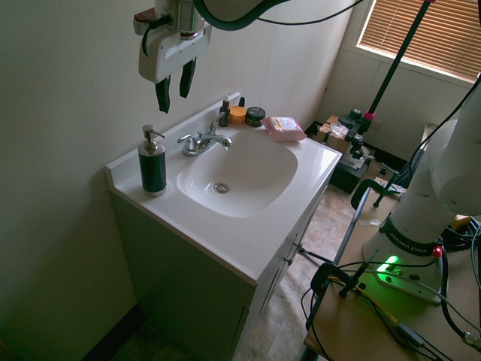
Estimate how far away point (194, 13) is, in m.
0.493
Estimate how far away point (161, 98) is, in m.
0.599
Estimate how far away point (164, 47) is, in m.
0.497
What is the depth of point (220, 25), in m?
0.421
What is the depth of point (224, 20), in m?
0.407
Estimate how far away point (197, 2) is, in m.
0.406
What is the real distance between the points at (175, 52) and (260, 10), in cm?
19.7
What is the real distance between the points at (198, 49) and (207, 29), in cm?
4.1
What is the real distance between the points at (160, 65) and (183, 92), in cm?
17.5
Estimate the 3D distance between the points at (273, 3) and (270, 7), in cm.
0.7
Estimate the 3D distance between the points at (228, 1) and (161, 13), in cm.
16.9
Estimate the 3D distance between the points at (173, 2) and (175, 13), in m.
0.016
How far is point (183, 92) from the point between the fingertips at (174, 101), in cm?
4.0
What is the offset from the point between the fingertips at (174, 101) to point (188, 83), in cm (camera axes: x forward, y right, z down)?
0.3, 3.0, -4.1
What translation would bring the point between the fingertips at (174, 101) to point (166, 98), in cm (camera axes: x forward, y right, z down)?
-6.2, -0.3, 1.0
